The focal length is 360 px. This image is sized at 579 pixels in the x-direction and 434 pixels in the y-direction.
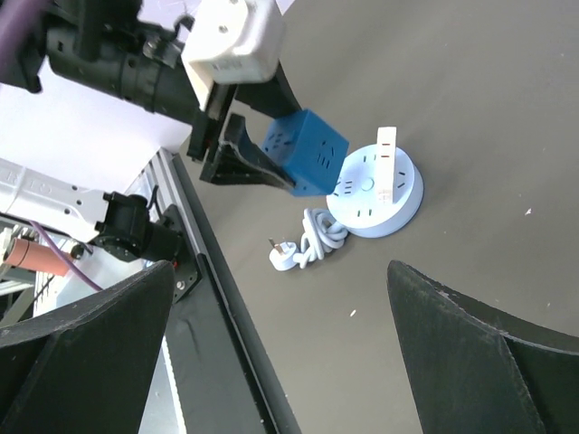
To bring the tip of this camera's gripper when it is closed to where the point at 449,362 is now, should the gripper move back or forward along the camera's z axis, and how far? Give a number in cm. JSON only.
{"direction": "back", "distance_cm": 5.5}

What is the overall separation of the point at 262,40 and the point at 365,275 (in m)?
0.26

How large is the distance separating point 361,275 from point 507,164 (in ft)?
0.57

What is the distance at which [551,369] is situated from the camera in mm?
59

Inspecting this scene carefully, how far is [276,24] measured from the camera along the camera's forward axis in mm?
195

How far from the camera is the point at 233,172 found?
0.993 feet

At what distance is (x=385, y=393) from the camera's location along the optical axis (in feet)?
1.05

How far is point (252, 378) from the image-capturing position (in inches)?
16.85

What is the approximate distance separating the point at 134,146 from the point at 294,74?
0.42m

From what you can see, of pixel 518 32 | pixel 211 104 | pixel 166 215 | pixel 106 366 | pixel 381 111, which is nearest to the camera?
pixel 106 366

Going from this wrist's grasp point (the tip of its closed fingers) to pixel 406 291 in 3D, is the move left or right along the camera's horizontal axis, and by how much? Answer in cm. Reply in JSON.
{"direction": "right", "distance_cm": 4.6}

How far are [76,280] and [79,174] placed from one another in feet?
0.84

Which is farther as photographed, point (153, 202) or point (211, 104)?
point (153, 202)

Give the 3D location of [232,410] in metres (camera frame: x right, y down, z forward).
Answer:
(-0.069, 0.229, 0.421)

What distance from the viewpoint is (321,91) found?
527 millimetres

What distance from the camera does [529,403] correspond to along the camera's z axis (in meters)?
0.06

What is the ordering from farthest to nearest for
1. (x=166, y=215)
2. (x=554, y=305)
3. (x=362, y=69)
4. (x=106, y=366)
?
(x=166, y=215)
(x=362, y=69)
(x=554, y=305)
(x=106, y=366)

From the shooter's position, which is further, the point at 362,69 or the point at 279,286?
the point at 362,69

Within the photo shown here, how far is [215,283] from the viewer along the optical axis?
0.53 metres

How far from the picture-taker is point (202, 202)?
628mm

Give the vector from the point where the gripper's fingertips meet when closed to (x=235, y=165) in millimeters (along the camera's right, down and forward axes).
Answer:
(-42, -67, 153)

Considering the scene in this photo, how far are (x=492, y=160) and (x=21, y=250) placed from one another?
959 mm

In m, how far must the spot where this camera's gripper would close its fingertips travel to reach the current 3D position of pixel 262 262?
0.33

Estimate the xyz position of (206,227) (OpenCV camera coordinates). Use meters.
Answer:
(-0.138, 0.012, 0.594)

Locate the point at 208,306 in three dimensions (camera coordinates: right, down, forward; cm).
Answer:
(-11.7, 12.6, 51.2)

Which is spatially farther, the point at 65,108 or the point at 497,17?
the point at 65,108

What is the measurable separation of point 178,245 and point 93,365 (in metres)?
0.52
